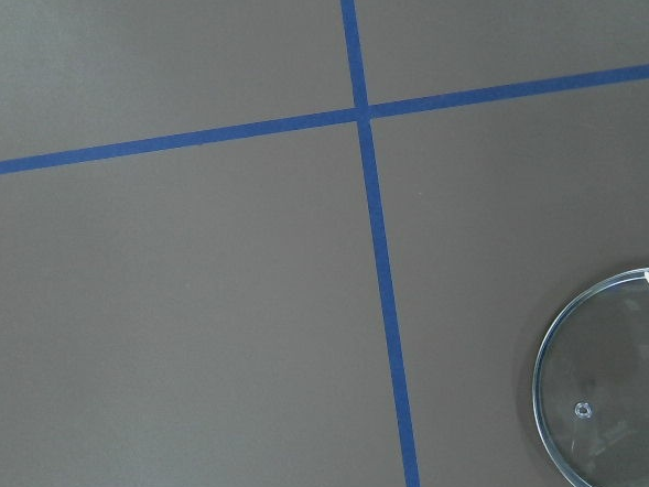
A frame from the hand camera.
### Less than 25 cm from the camera: is that where point (x=638, y=292) is? (Y/N)
N

### Need depth of point (x=442, y=331) from the camera.
Around 37.6 cm.

### distance from point (x=371, y=314) to point (x=442, y=331)?
Around 5.3 cm.

### If I'm looking through this camera, how far away is point (x=541, y=372)?
Somewhere near 37.0 cm.

### Let me check the distance from point (x=242, y=127) to point (x=541, y=372).
I get 28.4 cm.

